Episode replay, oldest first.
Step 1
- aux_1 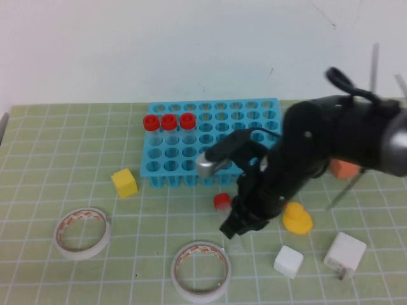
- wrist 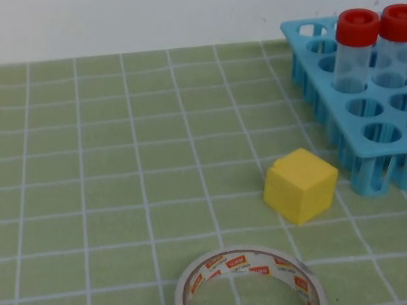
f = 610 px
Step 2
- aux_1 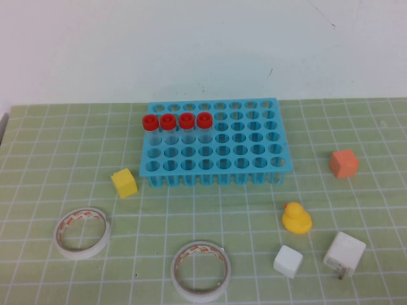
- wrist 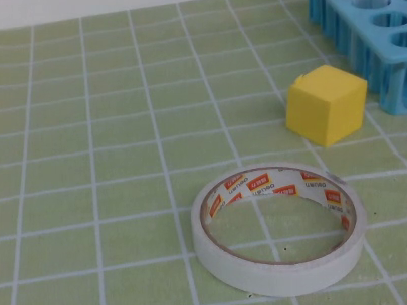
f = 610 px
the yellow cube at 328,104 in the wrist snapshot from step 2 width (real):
5 cm
